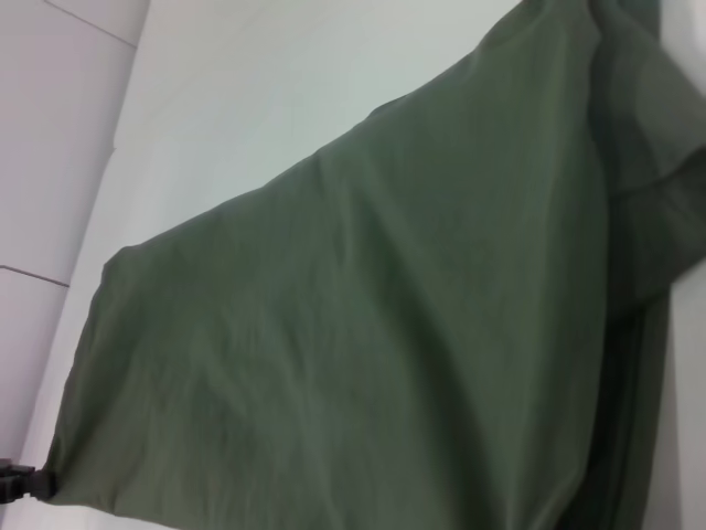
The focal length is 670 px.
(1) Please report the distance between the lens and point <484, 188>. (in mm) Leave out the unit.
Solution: 278
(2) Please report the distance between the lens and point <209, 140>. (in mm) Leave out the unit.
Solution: 656
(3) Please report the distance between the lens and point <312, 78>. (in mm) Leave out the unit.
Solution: 511
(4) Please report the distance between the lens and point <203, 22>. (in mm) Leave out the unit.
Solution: 803
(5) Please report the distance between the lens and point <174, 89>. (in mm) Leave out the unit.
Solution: 812
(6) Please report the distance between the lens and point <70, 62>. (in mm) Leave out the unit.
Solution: 993
